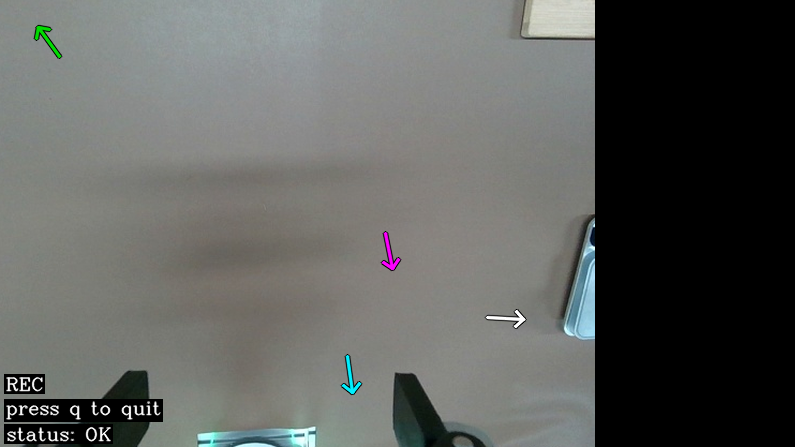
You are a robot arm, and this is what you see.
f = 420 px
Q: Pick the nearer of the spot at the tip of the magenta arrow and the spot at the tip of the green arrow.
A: Closer: the spot at the tip of the green arrow
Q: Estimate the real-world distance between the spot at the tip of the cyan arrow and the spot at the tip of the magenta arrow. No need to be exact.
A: Around 22 centimetres, point to point.
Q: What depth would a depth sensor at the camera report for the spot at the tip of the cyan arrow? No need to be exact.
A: It's about 67 centimetres away.
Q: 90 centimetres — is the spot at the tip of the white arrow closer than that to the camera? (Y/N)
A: Y
